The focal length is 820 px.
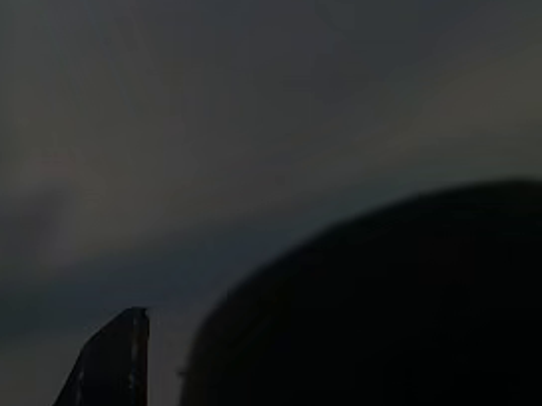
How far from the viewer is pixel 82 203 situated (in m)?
0.291

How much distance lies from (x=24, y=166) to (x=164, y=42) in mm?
69

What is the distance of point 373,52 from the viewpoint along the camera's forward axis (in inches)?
10.28

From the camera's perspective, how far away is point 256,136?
0.282 m

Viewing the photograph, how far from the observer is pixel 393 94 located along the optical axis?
27.9 cm

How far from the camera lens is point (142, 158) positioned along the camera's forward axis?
0.278 metres

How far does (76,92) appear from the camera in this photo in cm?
24.6

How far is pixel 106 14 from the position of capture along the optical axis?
22.4cm

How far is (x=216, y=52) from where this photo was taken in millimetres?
246

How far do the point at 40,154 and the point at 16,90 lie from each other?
3.2 centimetres

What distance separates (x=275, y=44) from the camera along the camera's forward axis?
248mm

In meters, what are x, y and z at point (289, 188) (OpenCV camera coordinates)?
(0.006, -0.006, 0.307)

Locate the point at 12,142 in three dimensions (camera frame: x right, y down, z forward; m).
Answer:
(-0.083, -0.020, 0.256)

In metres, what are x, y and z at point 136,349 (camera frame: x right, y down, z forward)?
(-0.016, 0.018, 0.097)
